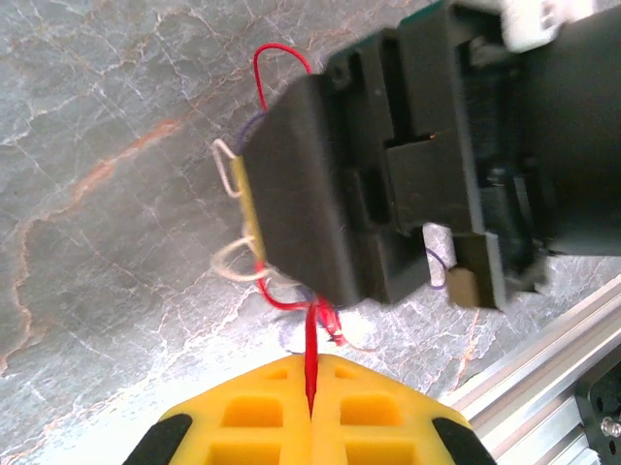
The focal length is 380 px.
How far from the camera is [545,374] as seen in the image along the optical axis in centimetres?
26.0

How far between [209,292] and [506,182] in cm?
13.3

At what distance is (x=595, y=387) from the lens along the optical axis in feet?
0.890

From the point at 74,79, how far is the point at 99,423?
0.465ft

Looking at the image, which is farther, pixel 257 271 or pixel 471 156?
pixel 257 271

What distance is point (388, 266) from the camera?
0.093 metres

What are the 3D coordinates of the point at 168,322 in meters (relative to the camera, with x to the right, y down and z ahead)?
(-0.060, 0.039, 0.167)

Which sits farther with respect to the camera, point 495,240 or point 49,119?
point 49,119

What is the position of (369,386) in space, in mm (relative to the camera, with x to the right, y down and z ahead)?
(12, 30, 74)

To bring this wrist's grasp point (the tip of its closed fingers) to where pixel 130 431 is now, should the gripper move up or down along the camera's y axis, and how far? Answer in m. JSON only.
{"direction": "down", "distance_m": 0.049}

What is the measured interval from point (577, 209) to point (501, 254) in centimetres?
1.7

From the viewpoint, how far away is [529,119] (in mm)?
80

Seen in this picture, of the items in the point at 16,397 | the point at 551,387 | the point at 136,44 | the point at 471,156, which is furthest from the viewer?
the point at 551,387

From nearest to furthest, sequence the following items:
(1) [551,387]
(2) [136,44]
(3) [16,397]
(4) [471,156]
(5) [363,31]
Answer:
(4) [471,156] → (3) [16,397] → (2) [136,44] → (5) [363,31] → (1) [551,387]

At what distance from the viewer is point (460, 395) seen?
229 mm

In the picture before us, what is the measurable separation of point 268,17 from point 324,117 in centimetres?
13.0

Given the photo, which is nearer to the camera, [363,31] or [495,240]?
[495,240]

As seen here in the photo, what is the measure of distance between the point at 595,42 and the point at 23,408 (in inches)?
8.16

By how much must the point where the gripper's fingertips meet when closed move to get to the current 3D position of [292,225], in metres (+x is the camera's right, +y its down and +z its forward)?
(-0.005, -0.037, 0.013)

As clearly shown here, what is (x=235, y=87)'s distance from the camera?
18.3 centimetres

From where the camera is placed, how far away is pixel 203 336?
0.565ft

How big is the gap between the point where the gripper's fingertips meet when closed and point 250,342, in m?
0.093

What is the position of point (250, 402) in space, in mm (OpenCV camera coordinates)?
(-10, 32, 72)

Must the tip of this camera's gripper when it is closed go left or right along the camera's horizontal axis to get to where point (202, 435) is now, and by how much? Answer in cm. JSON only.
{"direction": "left", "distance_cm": 1.7}

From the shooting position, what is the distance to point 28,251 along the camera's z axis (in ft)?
0.483

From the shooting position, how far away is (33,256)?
148mm

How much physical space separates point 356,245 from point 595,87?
5.8cm
